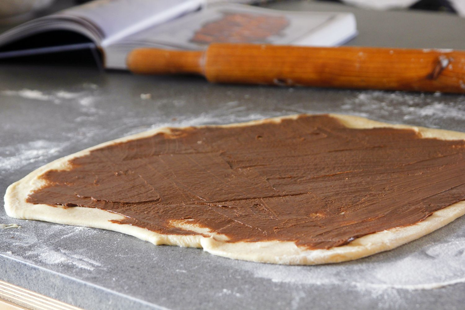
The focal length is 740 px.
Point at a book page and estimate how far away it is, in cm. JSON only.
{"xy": [232, 28], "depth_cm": 91.9}
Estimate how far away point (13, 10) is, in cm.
102.1
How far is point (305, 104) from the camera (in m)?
0.752
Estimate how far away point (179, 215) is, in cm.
55.6
